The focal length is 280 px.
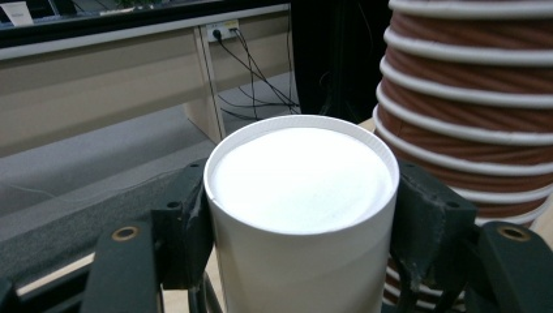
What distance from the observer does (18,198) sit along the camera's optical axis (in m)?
1.401

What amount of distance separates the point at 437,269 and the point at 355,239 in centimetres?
2.5

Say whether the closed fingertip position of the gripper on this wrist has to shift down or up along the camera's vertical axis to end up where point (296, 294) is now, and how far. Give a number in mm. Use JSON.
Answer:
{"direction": "down", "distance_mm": 28}

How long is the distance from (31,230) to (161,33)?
1027 mm

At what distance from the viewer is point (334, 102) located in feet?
4.357

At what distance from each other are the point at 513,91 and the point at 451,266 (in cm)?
6.6

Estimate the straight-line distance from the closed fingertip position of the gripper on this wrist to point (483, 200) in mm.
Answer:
77

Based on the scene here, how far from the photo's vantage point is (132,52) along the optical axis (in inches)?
47.53

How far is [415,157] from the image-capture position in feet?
0.412

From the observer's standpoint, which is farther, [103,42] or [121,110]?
[121,110]

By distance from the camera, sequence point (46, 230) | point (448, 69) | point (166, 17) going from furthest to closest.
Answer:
point (46, 230) > point (166, 17) > point (448, 69)

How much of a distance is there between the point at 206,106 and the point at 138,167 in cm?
50.7

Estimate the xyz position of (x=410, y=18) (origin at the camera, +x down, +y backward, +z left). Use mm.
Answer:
(-55, -111, -53)

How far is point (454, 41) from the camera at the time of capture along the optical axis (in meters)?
0.098

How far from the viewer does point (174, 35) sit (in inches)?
50.09

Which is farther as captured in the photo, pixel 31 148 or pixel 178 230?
pixel 31 148

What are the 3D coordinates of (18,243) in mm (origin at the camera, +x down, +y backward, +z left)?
(358, -1166, 1068)

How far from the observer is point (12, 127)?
3.559 ft

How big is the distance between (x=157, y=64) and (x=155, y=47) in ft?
0.242

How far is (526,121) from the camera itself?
0.099 metres

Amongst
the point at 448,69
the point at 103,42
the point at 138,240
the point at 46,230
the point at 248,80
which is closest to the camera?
the point at 138,240

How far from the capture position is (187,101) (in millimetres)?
1447

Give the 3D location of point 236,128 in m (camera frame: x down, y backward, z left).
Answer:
(-0.177, -1.765, 0.247)

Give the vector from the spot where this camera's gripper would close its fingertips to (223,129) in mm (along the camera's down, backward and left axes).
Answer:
(-163, -1514, 312)

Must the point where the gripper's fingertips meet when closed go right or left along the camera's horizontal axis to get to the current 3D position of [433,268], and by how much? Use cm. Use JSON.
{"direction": "right", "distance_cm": 3.1}

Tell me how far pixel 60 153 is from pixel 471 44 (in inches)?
85.28

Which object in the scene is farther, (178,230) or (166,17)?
(166,17)
